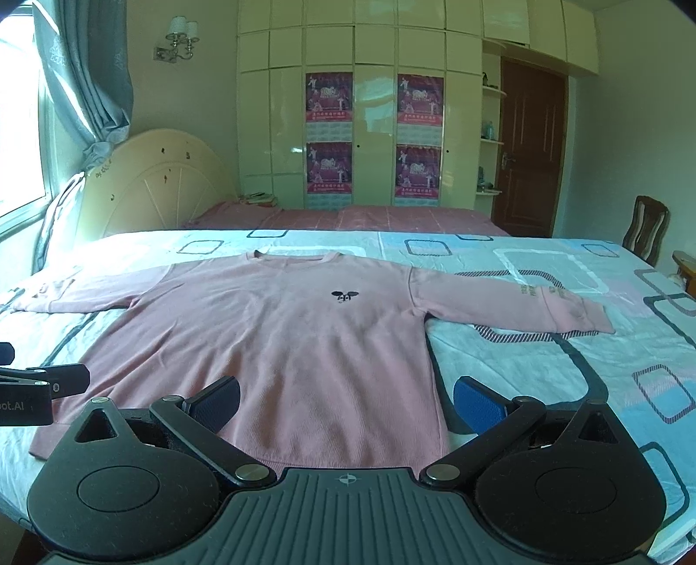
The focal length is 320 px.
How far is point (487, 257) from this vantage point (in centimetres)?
69.6

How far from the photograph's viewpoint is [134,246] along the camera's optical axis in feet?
2.535

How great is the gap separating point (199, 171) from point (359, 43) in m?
1.568

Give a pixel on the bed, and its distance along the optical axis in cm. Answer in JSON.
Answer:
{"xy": [566, 391], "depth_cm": 31.0}

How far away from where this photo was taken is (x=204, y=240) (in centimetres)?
81.0

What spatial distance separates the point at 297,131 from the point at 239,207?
0.792 metres

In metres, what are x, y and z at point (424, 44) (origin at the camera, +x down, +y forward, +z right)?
(-2.007, 1.903, 0.593)

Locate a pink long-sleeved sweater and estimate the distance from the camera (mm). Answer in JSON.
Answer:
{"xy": [305, 343], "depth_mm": 408}

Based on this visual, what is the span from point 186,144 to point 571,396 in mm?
2092

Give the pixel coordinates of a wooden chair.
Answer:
(648, 226)

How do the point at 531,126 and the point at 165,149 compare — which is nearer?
the point at 165,149

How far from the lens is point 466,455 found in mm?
62

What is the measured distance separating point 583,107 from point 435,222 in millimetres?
2478

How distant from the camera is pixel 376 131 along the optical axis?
231.1 cm

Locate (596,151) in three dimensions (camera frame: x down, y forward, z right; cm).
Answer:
(-145.4, 221.1, 240.4)

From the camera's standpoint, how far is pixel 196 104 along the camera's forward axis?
170.1 centimetres

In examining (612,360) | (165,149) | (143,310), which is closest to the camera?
(612,360)

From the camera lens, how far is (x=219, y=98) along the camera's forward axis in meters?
1.980

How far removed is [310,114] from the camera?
2268mm

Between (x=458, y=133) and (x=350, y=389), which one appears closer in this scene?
(x=350, y=389)
